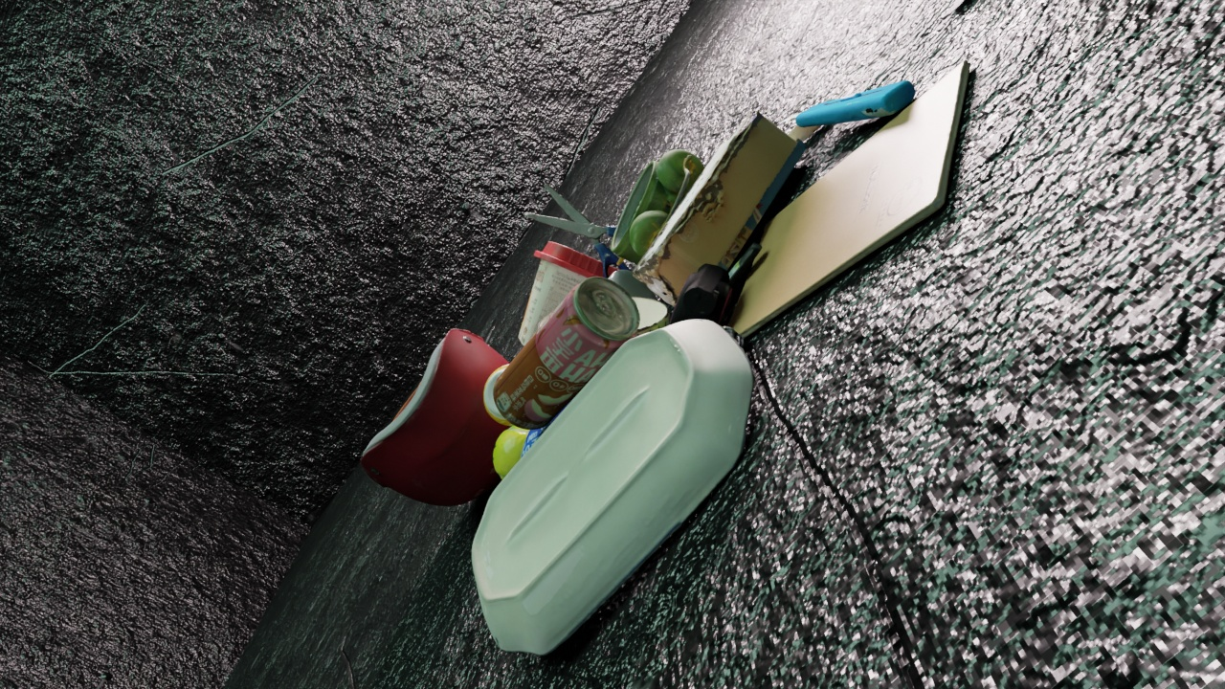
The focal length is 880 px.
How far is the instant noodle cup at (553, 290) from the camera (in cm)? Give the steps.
Edge pixels: (518, 338), (602, 265)
Physical size ≈ 13.2 cm
Size in pixels = √((602 − 518)² + (338 − 265)²) = 111 px
Depth = focal length × physical size / size in pixels = 880 × 13.2 / 111 = 104.6 cm
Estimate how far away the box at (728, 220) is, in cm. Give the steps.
Edge pixels: (782, 130), (660, 298)
Physical size ≈ 17.8 cm
Size in pixels = √((782 − 660)² + (298 − 130)²) = 208 px
Depth = focal length × physical size / size in pixels = 880 × 17.8 / 208 = 75.3 cm
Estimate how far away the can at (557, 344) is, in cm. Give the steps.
Edge pixels: (625, 290), (502, 415)
Physical size ≈ 13.7 cm
Size in pixels = √((625 − 502)² + (415 − 290)²) = 175 px
Depth = focal length × physical size / size in pixels = 880 × 13.7 / 175 = 68.9 cm
